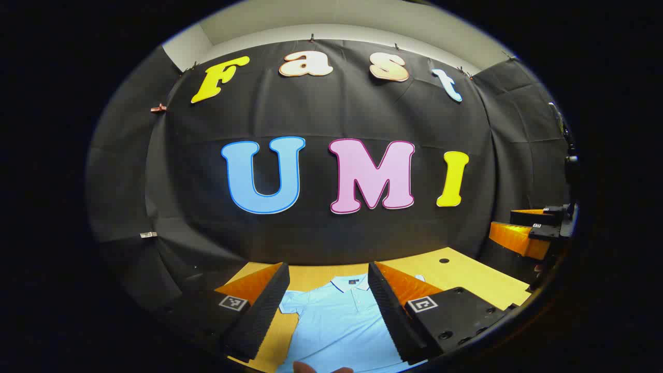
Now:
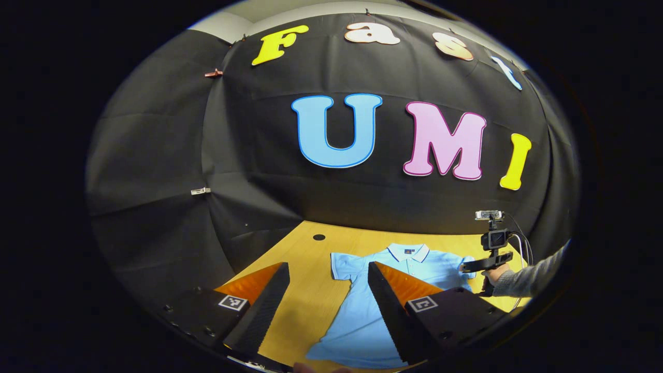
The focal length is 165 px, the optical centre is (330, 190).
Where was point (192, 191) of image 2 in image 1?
[141, 235]
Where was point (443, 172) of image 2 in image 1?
[372, 206]
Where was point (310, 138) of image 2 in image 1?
[239, 186]
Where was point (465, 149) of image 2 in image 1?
[393, 180]
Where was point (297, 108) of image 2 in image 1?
[226, 154]
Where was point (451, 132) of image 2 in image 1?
[377, 166]
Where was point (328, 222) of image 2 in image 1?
[271, 262]
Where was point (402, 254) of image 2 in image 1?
[346, 285]
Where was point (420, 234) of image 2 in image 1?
[363, 264]
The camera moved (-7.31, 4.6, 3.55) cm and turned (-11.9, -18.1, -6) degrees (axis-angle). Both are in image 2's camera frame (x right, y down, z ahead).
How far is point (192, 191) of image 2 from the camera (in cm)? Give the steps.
Same point in image 1: (141, 235)
Lens distortion: too large to triangulate
Estimated depth ≈ 51.5 cm
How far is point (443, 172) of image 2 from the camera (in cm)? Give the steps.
Same point in image 1: (372, 206)
Lens distortion: too large to triangulate
Estimated depth ≈ 51.4 cm
